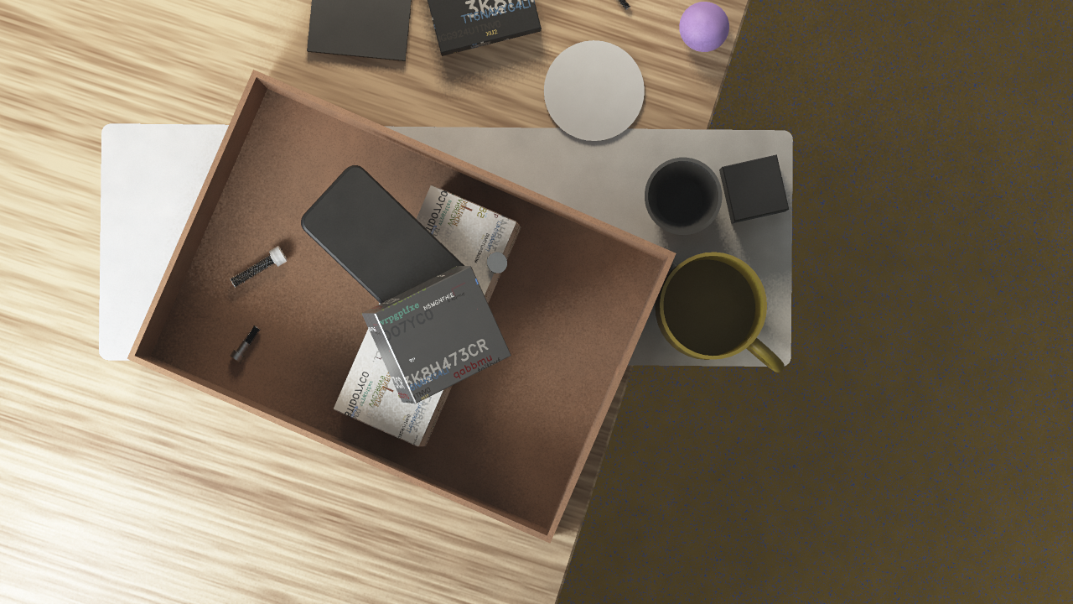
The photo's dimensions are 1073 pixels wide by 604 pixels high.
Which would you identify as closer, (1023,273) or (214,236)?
(214,236)

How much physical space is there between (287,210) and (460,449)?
253 millimetres

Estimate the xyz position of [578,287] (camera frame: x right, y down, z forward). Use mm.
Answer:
(36, -13, 2887)

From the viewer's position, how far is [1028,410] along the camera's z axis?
357.3 cm

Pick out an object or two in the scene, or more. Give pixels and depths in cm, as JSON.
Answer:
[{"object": "cube", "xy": [754, 189], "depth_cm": 284.4}, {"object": "mug", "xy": [714, 309], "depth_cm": 288.5}]

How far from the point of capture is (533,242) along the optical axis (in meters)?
2.887

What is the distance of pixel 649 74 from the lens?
2.893 m

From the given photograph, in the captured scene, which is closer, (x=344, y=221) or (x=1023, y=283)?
(x=344, y=221)

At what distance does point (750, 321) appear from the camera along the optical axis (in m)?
2.885

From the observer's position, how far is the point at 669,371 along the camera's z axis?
3.573 meters

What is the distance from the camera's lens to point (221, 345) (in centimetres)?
288.5

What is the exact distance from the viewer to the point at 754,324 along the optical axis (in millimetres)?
2853

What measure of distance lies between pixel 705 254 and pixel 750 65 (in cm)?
82.7

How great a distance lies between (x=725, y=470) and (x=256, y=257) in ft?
2.765

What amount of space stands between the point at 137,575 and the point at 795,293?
958 mm

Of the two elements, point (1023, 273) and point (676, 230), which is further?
point (1023, 273)

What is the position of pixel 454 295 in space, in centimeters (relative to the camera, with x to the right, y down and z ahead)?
(-6.7, -0.5, 276.3)

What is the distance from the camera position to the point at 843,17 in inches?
140.96
